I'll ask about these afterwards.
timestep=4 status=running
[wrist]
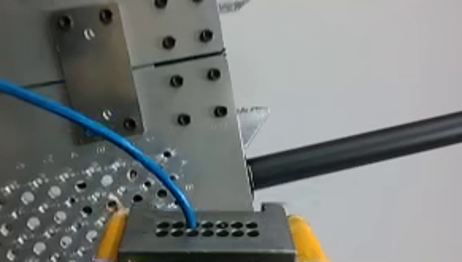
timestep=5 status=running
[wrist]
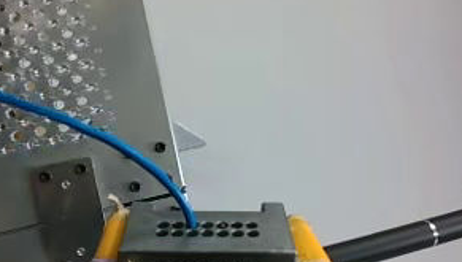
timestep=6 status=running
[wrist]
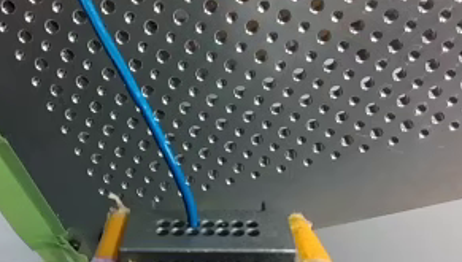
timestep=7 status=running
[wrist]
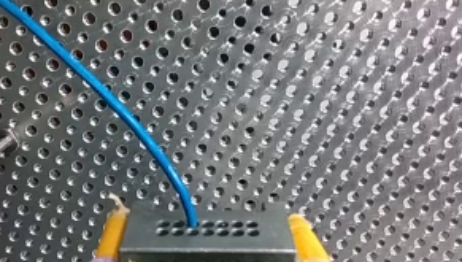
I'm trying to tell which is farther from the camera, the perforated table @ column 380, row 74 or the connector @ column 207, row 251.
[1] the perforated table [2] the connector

1

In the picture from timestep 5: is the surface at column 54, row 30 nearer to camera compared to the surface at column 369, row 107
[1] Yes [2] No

1

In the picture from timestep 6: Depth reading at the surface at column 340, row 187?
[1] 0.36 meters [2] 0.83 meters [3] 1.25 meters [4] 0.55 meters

1

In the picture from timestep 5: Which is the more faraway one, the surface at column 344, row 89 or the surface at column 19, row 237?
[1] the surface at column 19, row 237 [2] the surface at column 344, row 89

2

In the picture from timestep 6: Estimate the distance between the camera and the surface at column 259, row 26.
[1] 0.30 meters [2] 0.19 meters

1

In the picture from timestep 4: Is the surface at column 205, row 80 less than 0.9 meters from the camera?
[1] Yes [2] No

1

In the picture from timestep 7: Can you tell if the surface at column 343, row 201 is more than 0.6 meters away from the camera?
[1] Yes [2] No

2

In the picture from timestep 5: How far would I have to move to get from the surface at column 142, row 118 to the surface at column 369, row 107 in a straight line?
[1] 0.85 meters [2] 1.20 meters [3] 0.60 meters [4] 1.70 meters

1

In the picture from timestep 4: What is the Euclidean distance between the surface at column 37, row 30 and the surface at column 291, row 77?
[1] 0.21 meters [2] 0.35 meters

1

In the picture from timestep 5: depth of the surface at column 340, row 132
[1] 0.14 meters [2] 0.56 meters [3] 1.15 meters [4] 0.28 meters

3

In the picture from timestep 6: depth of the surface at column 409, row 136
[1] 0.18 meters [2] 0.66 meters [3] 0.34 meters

3

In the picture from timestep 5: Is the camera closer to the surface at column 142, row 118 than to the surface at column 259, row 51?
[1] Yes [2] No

1

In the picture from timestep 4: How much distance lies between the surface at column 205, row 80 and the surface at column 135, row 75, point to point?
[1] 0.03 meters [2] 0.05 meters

2

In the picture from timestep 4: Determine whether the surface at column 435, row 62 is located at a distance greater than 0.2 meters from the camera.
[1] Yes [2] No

1

